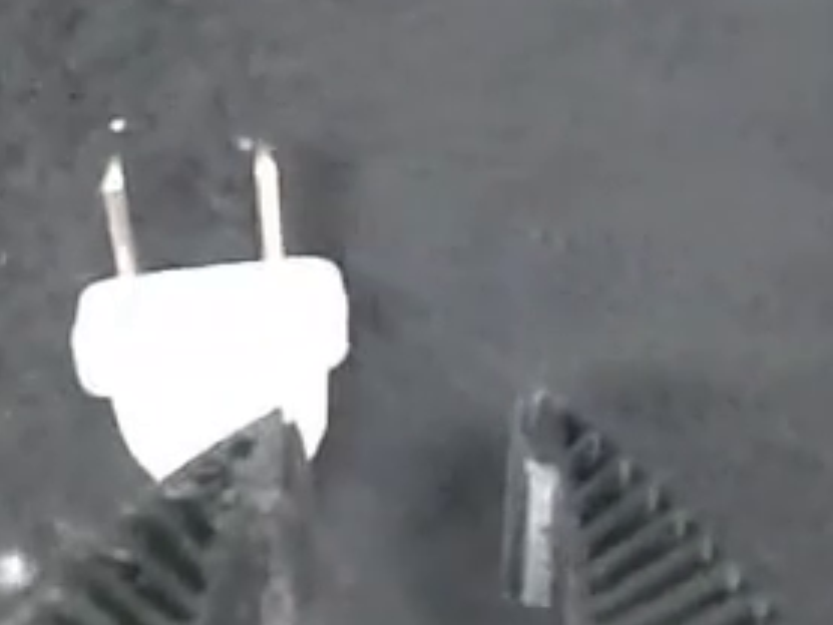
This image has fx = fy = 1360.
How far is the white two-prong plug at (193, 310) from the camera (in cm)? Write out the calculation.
Actual size ~ 2.7 cm
Edges: (73, 327), (347, 289)
Size in pixels = sqrt((347 - 73)**2 + (327 - 289)**2) = 277 px
Distance = focal length * actual size / size in pixels = 1360 * 2.7 / 277 = 13.3 cm
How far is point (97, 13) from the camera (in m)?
0.121
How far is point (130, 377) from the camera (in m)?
0.134
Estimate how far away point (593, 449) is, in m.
0.119
